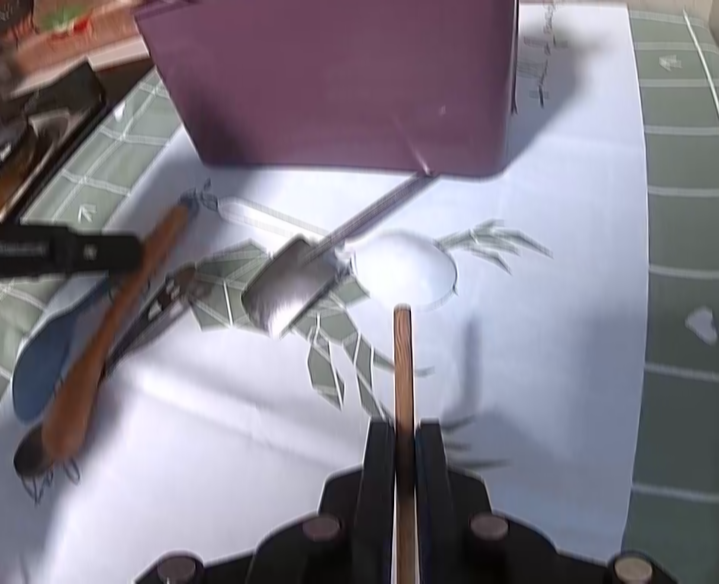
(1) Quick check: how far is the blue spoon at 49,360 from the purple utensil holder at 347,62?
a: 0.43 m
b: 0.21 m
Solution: b
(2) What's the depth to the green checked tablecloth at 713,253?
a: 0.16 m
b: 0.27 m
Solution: a
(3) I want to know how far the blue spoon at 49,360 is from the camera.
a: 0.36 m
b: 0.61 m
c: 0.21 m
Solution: c
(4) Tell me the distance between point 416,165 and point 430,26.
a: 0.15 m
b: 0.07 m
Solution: b
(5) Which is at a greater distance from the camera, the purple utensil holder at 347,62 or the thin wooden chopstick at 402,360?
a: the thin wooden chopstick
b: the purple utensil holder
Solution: b
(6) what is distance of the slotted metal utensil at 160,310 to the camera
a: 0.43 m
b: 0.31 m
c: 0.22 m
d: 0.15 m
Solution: c
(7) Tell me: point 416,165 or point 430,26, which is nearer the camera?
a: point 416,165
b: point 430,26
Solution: b
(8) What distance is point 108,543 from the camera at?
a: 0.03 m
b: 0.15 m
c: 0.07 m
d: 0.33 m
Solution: b
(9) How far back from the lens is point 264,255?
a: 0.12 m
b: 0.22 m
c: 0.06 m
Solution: b
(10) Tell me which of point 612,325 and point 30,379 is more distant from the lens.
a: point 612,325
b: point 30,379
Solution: b
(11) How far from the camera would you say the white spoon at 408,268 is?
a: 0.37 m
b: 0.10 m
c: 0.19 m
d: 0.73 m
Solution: c
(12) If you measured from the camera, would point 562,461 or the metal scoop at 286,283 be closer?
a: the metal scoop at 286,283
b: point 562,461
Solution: b
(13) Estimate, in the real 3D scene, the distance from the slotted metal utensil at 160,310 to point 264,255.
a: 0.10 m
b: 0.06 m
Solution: b
